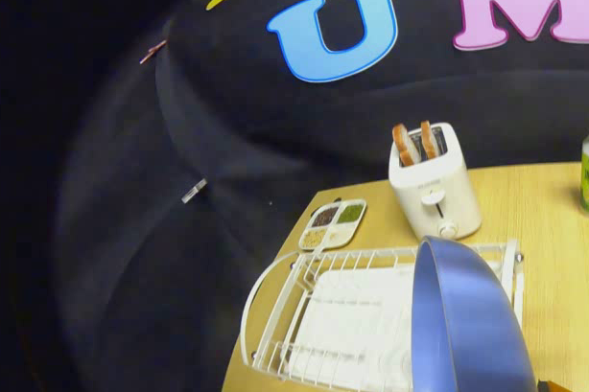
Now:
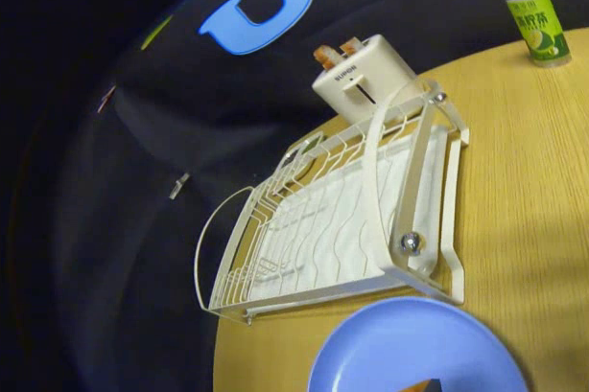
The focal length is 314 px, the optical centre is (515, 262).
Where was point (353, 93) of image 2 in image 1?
[429, 207]
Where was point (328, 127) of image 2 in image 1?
[369, 196]
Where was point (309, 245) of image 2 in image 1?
[363, 340]
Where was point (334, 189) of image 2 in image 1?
[393, 291]
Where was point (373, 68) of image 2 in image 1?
[453, 187]
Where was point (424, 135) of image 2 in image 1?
[511, 299]
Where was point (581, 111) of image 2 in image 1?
out of view
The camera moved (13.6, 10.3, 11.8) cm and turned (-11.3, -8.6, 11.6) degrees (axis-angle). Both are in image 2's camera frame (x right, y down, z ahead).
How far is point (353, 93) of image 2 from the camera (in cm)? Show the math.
In image 1: (429, 207)
Lens distortion: too large to triangulate
Depth ≈ 34.1 cm
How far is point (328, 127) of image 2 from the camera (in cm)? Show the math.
In image 1: (369, 196)
Lens distortion: too large to triangulate
Depth ≈ 56.3 cm
